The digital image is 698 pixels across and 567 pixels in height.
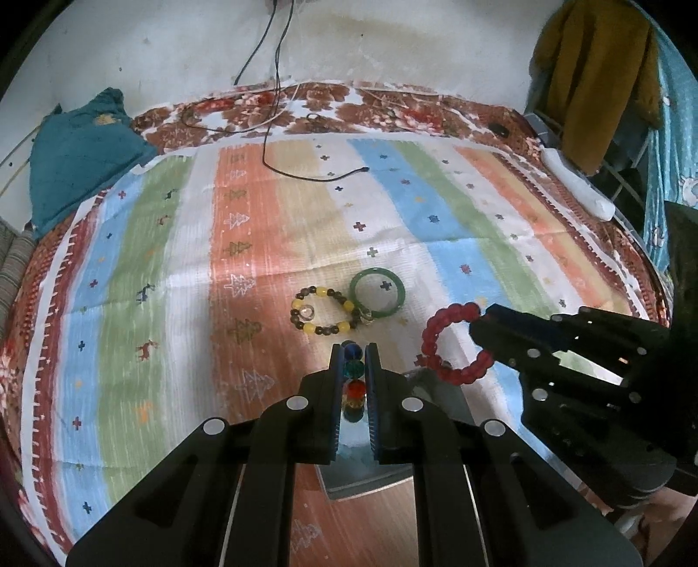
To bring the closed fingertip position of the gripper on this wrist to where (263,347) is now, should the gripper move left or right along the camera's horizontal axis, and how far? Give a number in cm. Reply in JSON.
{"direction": "left", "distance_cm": 10.0}

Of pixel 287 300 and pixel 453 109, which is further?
pixel 453 109

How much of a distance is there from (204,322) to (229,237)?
0.480ft

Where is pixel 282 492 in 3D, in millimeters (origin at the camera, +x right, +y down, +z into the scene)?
(-15, 43, 43)

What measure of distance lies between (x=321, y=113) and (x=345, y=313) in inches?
25.87

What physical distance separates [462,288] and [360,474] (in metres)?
0.286

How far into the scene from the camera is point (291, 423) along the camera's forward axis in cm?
6.8

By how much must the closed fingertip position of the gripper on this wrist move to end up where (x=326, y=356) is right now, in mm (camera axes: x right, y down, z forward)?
(-30, 42, 161)

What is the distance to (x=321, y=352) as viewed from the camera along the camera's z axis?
29.3 cm

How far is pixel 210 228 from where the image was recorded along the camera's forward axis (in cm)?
37.4

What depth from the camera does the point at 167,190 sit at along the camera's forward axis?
0.417 meters

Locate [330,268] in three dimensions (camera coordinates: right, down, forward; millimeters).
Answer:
(-31, -27, 365)

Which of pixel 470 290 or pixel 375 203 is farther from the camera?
pixel 375 203

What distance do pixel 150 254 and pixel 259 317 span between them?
8.73 inches

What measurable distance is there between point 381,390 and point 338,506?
0.668ft

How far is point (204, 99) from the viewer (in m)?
0.637

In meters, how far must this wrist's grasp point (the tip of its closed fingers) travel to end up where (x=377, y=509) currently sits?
0.191

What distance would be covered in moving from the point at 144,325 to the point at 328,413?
32.3 cm

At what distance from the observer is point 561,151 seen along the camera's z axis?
0.766 m

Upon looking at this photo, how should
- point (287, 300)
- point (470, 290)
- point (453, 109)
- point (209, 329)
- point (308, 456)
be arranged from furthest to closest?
point (453, 109) → point (470, 290) → point (287, 300) → point (209, 329) → point (308, 456)

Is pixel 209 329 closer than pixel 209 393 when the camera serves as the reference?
No

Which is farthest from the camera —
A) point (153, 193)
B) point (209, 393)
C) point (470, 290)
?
point (153, 193)

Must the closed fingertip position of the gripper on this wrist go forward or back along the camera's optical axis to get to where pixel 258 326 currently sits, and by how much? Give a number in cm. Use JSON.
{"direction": "forward", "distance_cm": 16.6}

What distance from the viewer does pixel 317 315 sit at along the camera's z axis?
321 mm

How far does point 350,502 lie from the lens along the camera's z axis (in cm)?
19.7

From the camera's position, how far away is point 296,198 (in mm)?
442

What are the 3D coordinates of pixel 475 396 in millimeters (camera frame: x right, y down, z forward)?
(145, 129, 277)
